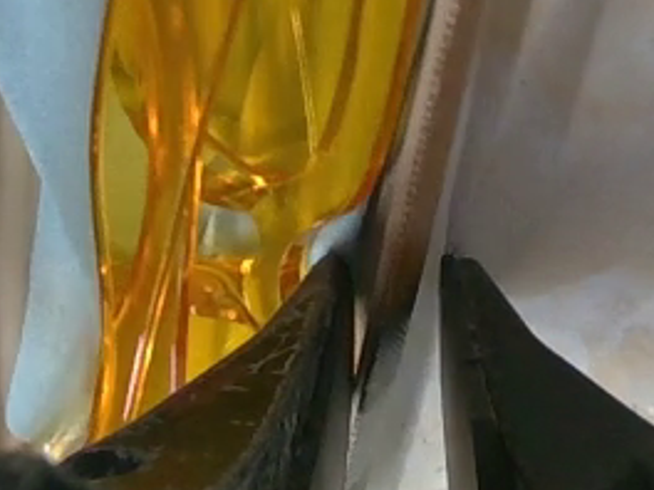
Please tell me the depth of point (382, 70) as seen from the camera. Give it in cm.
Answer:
Point (382, 70) sits about 12.7 cm away.
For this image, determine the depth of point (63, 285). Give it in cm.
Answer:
Roughly 15.8 cm from the viewpoint.
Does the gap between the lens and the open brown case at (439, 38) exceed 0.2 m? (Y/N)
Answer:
N
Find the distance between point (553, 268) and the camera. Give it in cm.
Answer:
Approximately 14.3 cm.
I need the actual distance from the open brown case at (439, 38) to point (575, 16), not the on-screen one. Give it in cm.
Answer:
About 1.9 cm.
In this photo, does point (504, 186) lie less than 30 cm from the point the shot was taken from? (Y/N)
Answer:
Y
